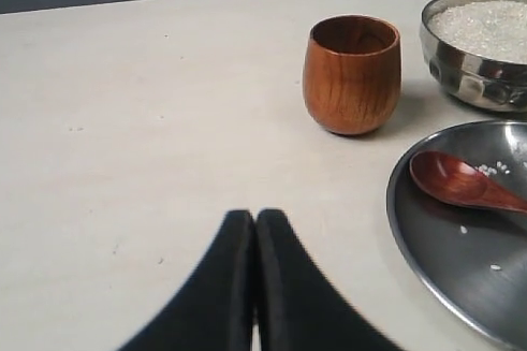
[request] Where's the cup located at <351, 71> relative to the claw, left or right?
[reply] right
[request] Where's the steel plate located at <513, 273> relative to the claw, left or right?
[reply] right
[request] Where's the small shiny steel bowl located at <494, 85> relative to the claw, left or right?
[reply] right
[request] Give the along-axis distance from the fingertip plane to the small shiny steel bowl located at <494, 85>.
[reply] 26.7 centimetres
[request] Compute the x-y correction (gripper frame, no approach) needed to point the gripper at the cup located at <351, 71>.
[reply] right: 7.1 centimetres, down: 3.3 centimetres
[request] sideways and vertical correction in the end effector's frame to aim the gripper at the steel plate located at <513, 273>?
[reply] right: 14.9 centimetres, down: 12.2 centimetres
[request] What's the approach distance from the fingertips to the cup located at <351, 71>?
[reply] 25.5 centimetres
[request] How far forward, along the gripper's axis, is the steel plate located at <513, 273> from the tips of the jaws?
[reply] 15.1 centimetres
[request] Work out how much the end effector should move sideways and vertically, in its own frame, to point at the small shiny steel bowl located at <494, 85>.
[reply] right: 17.6 centimetres, down: 4.7 centimetres
